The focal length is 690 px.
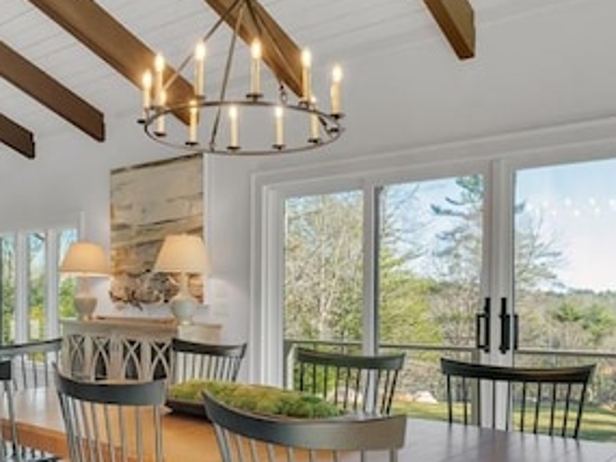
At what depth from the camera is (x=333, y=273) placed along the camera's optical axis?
4859 millimetres

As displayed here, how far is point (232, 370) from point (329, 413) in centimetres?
154

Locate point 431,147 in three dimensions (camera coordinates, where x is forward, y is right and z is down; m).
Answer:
(4.33, 0.74, -0.49)

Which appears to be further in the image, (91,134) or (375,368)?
(91,134)

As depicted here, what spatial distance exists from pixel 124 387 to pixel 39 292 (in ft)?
19.1

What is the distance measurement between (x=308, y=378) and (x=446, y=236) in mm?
1266

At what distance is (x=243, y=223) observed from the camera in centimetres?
530

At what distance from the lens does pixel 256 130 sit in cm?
516

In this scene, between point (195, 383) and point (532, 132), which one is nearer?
point (195, 383)

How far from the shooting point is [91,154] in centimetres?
650

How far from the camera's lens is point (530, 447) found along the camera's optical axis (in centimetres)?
230

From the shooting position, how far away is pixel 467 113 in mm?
4215

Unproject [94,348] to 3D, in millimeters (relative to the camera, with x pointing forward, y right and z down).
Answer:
(5841, -1849, 1023)

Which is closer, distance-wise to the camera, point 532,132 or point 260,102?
point 260,102

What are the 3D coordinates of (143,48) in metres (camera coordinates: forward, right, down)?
(4.95, -1.15, -1.25)

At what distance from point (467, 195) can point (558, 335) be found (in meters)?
0.99

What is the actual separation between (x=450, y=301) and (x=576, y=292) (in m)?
0.75

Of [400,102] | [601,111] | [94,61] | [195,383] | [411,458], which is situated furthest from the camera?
[94,61]

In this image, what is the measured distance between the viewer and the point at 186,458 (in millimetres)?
2111

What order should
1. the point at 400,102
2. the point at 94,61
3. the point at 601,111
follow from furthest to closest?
the point at 94,61, the point at 400,102, the point at 601,111

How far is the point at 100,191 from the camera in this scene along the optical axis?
6390 millimetres

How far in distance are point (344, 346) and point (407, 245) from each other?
0.83m

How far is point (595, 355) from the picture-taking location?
3758 mm
